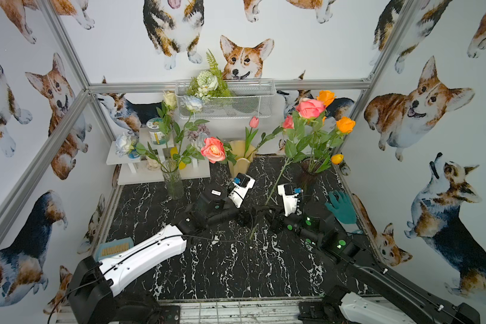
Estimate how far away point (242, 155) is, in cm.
101.8
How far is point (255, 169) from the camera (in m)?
1.197
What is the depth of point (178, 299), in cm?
79.4
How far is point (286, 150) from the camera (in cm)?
64.6
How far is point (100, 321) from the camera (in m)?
0.426
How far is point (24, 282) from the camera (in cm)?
62.9
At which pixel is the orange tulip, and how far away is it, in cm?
(336, 159), 80.7 cm
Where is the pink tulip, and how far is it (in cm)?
(253, 122), 90.5 cm
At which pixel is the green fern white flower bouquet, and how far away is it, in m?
(210, 83), 0.789 m
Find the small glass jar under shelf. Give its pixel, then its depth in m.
(151, 164), 1.180 m
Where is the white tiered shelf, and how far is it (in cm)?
(156, 155), 109.7 cm
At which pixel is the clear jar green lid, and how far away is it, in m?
(156, 135), 0.934 m
